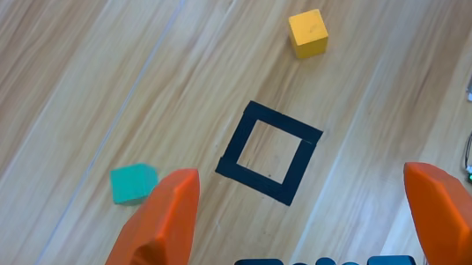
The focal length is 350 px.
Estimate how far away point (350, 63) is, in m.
0.45
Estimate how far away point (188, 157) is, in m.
0.44
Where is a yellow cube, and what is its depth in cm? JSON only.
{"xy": [308, 31], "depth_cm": 41.9}
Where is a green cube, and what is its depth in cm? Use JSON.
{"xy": [134, 182], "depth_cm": 39.7}
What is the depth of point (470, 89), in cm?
42.8
